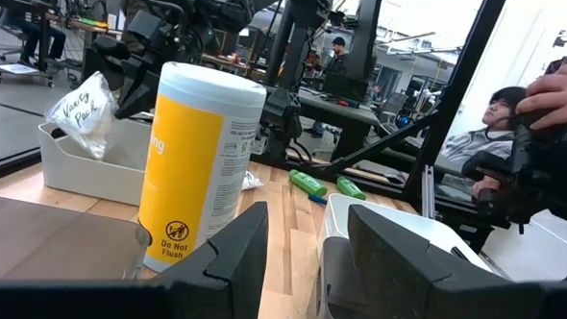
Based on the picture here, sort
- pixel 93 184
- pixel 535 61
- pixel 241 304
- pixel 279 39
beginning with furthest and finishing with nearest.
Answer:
1. pixel 535 61
2. pixel 279 39
3. pixel 93 184
4. pixel 241 304

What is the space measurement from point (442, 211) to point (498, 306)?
0.84m

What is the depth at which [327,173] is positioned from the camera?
74.6cm

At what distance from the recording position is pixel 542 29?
3185mm

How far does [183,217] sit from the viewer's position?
305mm

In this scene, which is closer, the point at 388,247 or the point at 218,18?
the point at 388,247

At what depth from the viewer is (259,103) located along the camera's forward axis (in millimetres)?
306

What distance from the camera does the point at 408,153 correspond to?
0.81 metres

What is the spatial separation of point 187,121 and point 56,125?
26.0 cm

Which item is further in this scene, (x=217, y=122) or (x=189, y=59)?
(x=189, y=59)

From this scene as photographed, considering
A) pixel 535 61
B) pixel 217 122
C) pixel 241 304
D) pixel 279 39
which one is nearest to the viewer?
pixel 241 304

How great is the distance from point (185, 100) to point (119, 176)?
196 millimetres

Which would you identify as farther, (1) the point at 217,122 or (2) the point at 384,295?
(1) the point at 217,122

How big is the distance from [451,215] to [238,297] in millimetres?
856

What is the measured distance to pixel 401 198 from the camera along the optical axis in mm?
770

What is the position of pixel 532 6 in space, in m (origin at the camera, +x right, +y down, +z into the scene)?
(2.567, -1.579, 3.208)

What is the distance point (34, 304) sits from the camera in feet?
0.12

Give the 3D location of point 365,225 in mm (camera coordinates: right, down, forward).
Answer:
(23, 19, 88)

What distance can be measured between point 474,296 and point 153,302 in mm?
46

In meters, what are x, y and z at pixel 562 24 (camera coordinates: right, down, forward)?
(2.749, -1.331, 3.075)

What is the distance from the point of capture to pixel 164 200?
0.30 m

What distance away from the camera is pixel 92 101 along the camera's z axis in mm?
428

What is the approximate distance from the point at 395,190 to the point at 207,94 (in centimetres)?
61.4
